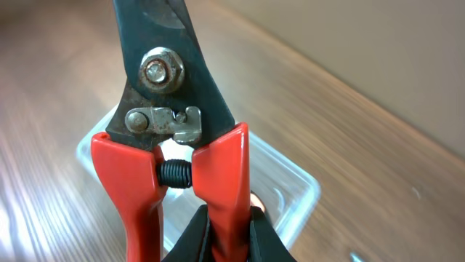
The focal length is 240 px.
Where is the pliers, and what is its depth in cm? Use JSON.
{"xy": [171, 108], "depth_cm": 7.3}
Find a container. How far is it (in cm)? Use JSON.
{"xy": [285, 185], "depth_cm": 40.6}
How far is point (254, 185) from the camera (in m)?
0.410
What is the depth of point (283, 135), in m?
0.447
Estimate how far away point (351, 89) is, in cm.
48.1
